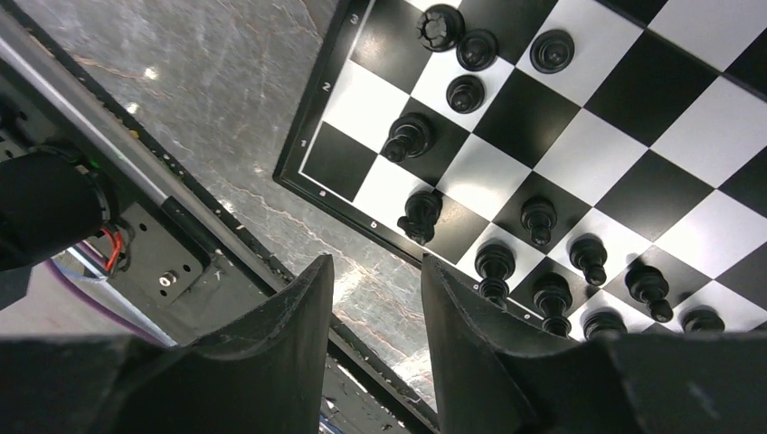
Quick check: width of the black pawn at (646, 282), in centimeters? Approximately 1.4 centimeters.
